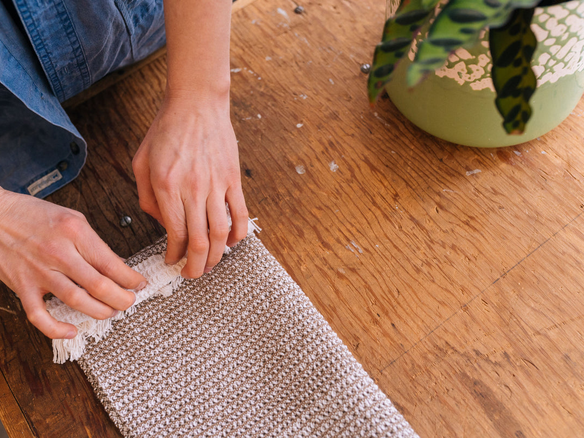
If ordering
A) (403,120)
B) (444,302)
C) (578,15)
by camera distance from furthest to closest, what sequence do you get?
1. (403,120)
2. (444,302)
3. (578,15)

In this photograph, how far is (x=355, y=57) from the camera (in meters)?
0.62

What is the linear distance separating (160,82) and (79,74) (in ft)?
0.39

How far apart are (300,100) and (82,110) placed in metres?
0.31

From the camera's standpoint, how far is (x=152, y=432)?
40 cm

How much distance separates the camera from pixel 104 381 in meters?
0.42

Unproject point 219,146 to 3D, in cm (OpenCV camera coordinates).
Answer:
(-8, -8, 45)

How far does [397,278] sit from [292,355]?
0.48 feet

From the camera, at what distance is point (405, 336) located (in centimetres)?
45

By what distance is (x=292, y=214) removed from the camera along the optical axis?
0.52 metres

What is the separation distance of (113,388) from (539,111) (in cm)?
52

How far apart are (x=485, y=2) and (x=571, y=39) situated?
0.66 ft

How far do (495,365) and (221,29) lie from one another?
44 centimetres

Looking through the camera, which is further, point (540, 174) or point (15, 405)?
point (540, 174)

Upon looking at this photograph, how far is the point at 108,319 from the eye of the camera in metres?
0.43

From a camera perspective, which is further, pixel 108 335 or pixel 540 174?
pixel 540 174

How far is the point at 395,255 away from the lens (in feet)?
1.59

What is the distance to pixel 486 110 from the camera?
46 cm

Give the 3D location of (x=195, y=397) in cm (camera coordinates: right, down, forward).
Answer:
(-9, 17, 41)

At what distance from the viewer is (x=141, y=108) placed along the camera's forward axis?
61cm

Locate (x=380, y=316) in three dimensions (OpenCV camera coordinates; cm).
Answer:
(9, 10, 46)

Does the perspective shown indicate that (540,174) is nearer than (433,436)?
No

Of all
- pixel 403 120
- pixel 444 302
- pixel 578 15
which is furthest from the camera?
pixel 403 120
